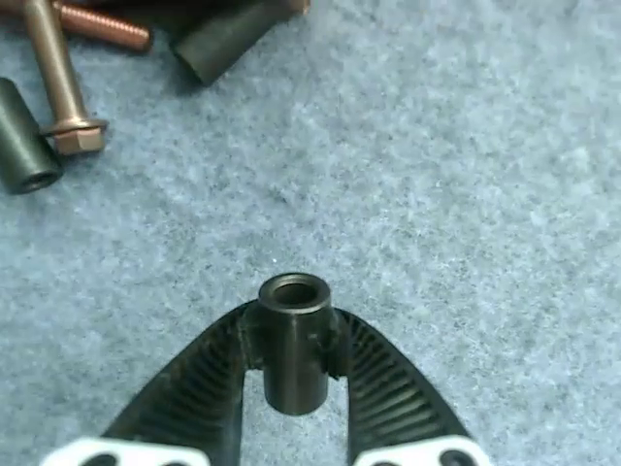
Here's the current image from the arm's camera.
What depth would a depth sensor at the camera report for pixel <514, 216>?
6.6 in
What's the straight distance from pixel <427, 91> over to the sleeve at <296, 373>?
4.4 in
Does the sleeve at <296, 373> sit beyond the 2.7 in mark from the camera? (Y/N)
Y
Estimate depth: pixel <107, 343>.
6.2 in
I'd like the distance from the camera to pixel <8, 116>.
5.4 in
